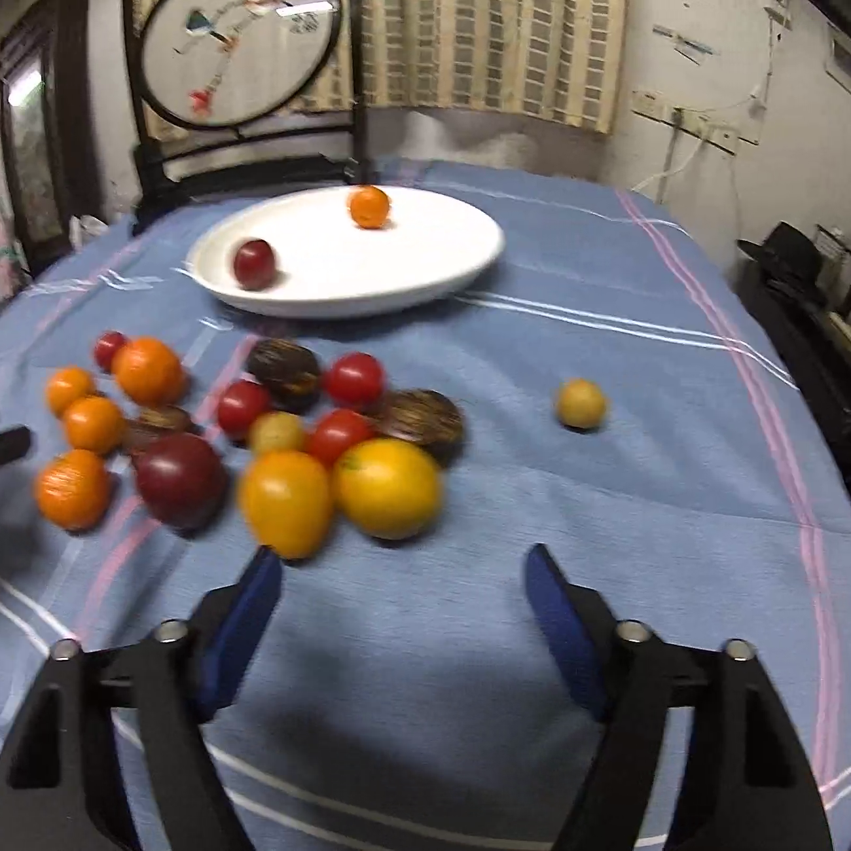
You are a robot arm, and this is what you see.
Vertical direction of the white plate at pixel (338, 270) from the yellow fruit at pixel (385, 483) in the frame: up
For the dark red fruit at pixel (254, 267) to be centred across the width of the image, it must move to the right.
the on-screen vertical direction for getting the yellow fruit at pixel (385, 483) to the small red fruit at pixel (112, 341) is up
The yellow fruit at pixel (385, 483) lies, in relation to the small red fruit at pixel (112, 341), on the right side of it in the image.
